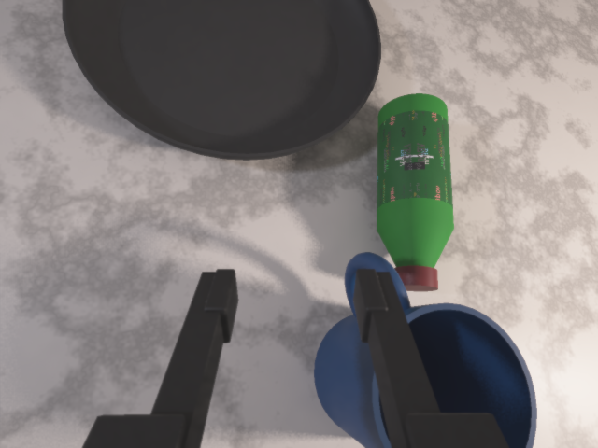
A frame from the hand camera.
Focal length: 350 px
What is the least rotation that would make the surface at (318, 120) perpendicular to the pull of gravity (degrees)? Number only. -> 22
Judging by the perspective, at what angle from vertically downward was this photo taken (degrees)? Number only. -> 21
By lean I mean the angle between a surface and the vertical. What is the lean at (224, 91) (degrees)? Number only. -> 90
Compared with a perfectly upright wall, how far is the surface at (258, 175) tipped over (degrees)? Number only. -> 90
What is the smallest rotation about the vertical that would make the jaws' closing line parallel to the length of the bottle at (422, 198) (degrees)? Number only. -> 85
